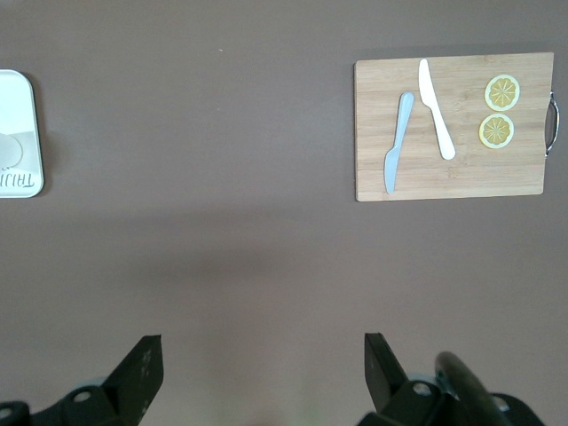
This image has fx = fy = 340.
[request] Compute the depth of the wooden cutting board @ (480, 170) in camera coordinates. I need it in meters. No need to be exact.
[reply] 0.60
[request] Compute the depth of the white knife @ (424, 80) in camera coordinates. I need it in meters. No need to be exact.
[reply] 0.58
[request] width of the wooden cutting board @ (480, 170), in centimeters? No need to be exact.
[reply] 32
